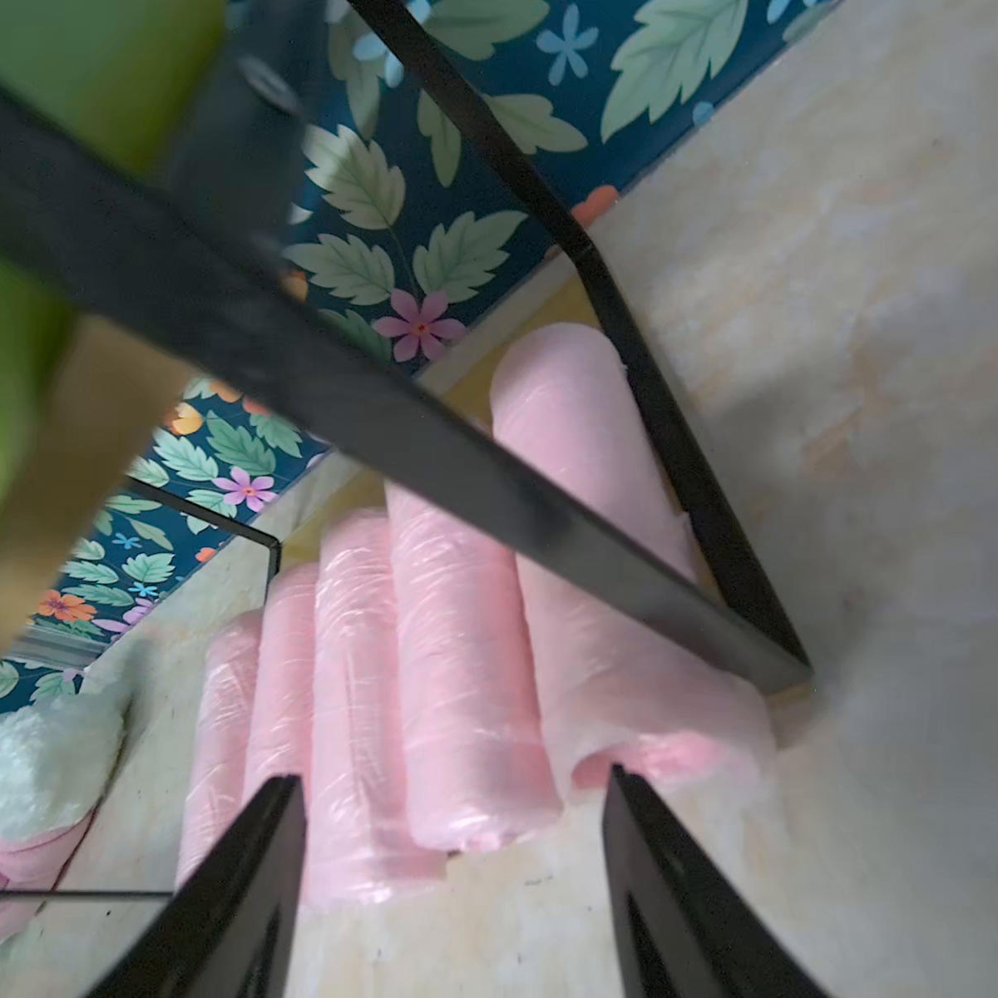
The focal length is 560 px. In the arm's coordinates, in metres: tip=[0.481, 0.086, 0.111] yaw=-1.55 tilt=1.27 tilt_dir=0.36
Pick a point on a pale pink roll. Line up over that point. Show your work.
Pale pink roll: pixel (635, 704)
Going straight down, the gripper lands at: (716, 862)
Offset right in the image ≈ 0.017 m, after correcting for the viewing angle (in raw pixels, the point is left of the landing spot)
Offset up in the image ≈ 0.022 m
Image right, in the arm's axes = (cos(yaw), sin(yaw)) = (cos(-1.55), sin(-1.55)) = (0.021, -1.000)
Image up, in the arm's axes = (-sin(yaw), cos(yaw)) = (1.000, 0.021)
Move = offset right · image right + offset up · image up = 0.017 · (0.021, -1.000) + 0.022 · (1.000, 0.021) = (0.022, -0.017) m
Goal = tip + move = (0.481, 0.086) + (0.022, -0.017) = (0.503, 0.069) m
Length of the move = √(0.022² + (-0.017)²) = 0.028 m
Lined up before moving (within 0.02 m)? 0.028 ≥ 0.02, so no
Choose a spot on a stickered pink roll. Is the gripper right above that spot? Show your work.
Stickered pink roll: pixel (280, 718)
Going straight down, the gripper lands at: (716, 862)
Offset right in the image ≈ -0.141 m
Offset up in the image ≈ 0.053 m
Image right, in the arm's axes = (cos(yaw), sin(yaw)) = (cos(-1.55), sin(-1.55)) = (0.021, -1.000)
Image up, in the arm's axes = (-sin(yaw), cos(yaw)) = (1.000, 0.021)
Move = offset right · image right + offset up · image up = -0.141 · (0.021, -1.000) + 0.053 · (1.000, 0.021) = (0.050, 0.142) m
Goal = tip + move = (0.481, 0.086) + (0.050, 0.142) = (0.531, 0.228) m
Length of the move = √(0.050² + 0.142²) = 0.151 m
Lined up (within 0.02 m)? 0.151 ≥ 0.02, so no
